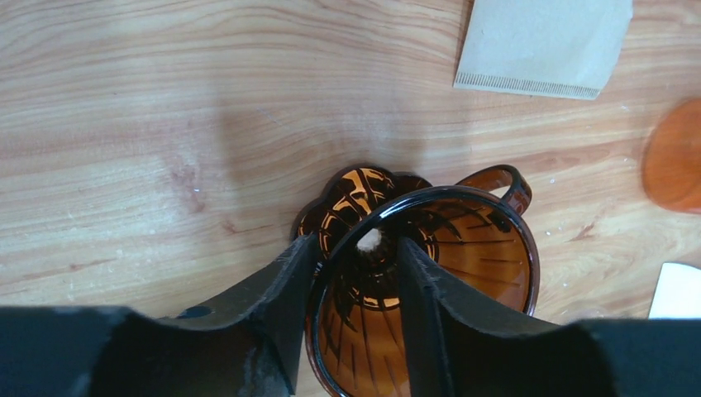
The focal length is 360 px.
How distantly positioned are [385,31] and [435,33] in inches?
1.17

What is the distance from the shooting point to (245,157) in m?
0.186

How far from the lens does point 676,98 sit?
0.267m

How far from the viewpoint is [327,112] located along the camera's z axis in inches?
7.60

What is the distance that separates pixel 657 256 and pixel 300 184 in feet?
1.063

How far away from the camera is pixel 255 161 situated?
0.188 m

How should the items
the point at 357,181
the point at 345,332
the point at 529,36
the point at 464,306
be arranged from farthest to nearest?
the point at 529,36, the point at 357,181, the point at 345,332, the point at 464,306

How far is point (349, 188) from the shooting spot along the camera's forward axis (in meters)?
0.184

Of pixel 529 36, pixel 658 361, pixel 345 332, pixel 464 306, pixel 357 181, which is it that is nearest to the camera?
pixel 658 361

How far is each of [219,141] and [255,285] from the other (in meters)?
0.112

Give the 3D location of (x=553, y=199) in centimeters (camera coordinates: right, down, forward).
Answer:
(14.3, -0.2, 25.8)

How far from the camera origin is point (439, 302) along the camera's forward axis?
81 millimetres

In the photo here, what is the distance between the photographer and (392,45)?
7.62 inches

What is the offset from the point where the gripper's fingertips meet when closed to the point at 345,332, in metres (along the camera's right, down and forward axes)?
(-0.004, 0.041, 0.012)

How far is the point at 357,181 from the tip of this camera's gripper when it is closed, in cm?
4.7

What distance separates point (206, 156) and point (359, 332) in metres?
0.115

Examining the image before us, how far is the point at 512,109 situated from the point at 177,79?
19.4 cm

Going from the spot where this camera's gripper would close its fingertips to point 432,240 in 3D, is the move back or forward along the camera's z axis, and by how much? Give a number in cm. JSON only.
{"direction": "forward", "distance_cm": 3.6}

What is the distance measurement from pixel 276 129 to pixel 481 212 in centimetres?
11.0

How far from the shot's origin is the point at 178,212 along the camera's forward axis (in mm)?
184

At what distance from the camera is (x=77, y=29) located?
0.152 m

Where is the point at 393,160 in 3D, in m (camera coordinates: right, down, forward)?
(0.022, -0.025, 0.212)

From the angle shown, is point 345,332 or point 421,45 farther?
point 421,45

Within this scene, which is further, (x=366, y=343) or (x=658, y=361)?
(x=366, y=343)

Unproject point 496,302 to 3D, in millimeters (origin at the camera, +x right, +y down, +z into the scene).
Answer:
(31, 23, 80)

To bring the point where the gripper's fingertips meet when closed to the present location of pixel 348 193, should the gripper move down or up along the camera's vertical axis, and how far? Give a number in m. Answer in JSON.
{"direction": "up", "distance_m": 0.022}

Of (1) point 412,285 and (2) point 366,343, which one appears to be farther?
(2) point 366,343
